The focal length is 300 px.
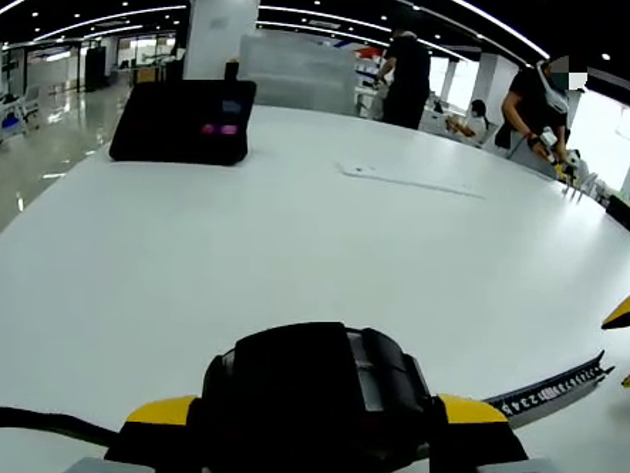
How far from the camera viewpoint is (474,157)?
37.71 inches

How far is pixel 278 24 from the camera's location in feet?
18.336

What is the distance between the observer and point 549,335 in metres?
0.227

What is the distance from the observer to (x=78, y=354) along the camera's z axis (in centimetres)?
14.9

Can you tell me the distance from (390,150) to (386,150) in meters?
0.016

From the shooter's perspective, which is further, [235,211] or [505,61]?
[505,61]

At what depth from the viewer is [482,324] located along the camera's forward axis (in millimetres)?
232

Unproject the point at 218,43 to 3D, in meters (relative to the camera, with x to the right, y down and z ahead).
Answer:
(-1.727, -3.441, 4.361)

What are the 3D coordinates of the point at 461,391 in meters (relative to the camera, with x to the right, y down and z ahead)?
(0.102, 0.106, 0.171)

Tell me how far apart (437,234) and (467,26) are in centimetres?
610.6

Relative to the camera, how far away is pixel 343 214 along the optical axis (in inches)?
14.25

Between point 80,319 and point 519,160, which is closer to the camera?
point 80,319

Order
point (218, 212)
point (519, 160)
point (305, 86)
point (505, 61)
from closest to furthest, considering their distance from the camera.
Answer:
point (218, 212)
point (305, 86)
point (519, 160)
point (505, 61)

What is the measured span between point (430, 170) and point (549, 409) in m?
0.566

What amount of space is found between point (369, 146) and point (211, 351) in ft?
2.064

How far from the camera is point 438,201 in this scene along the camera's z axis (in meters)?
0.470

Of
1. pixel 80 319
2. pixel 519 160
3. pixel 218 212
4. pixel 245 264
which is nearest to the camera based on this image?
pixel 80 319

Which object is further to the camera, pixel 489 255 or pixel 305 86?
pixel 305 86

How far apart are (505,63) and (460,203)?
6507 millimetres

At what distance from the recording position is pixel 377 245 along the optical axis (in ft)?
1.033

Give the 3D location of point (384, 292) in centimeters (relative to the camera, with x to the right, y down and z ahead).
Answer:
(6.0, 4.8, 25.2)

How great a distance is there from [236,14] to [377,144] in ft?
17.385

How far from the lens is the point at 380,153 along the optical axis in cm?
65.8
